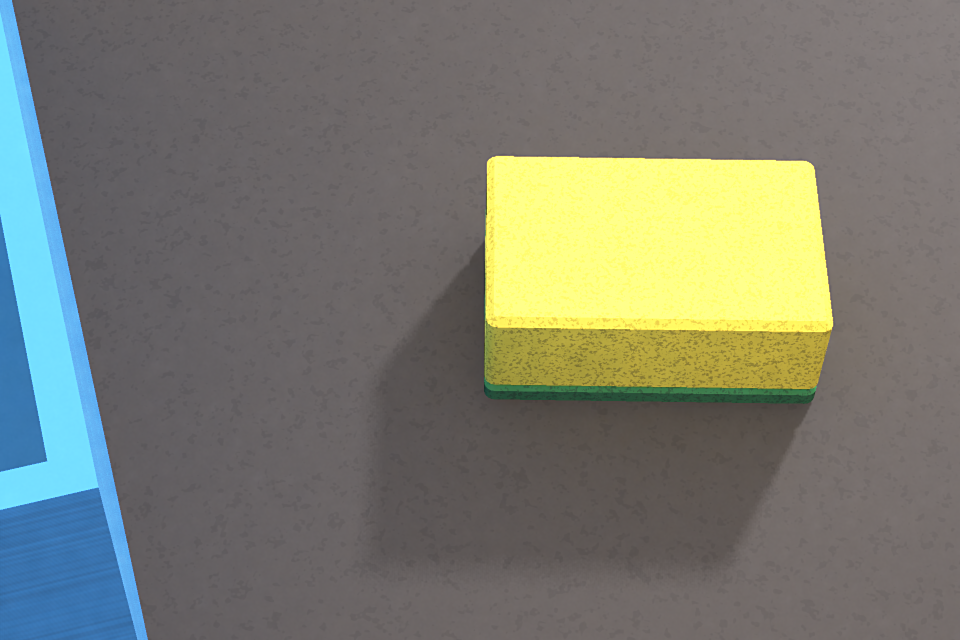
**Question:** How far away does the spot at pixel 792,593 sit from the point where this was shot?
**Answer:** 51.1 cm.

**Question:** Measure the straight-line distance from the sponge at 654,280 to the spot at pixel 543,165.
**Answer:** 4.8 cm.

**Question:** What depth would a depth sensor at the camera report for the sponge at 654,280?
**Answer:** 52.4 cm.

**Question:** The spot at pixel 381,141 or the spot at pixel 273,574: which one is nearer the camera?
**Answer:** The spot at pixel 273,574.

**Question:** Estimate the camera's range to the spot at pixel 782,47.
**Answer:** 62.5 cm.

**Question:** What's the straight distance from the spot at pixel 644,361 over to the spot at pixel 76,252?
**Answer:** 16.6 cm.

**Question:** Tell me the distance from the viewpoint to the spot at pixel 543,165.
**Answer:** 54.7 cm.

